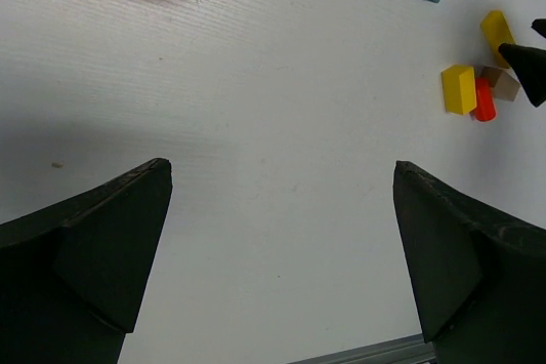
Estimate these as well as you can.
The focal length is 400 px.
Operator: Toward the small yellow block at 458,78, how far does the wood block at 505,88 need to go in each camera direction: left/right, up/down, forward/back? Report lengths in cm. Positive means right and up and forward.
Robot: (-7.7, +0.7, -4.7)
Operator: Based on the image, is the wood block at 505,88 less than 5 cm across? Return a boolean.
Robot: True
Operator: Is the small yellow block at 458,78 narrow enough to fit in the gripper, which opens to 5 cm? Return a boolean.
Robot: True
